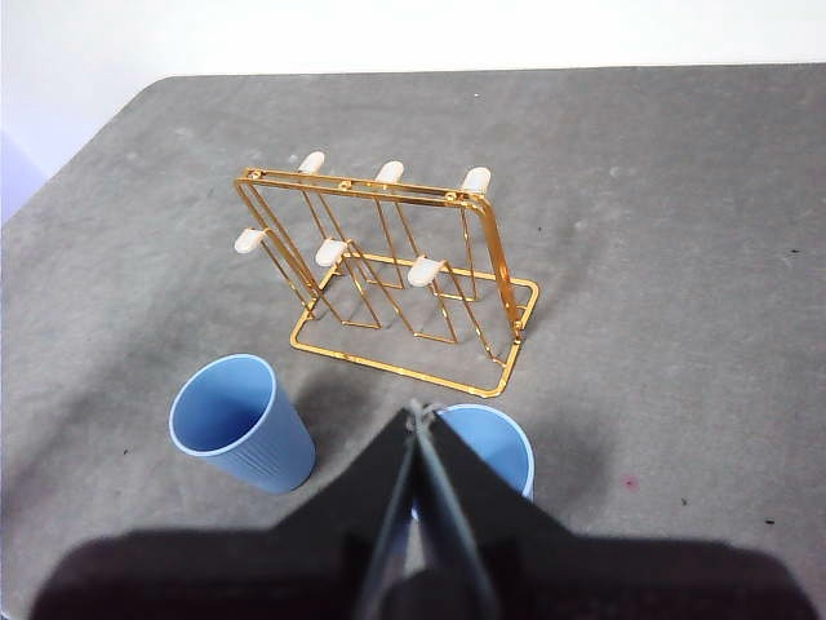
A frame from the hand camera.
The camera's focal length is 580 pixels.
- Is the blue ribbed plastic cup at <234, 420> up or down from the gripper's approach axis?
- Down.
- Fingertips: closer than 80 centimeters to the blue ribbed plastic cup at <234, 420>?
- Yes.
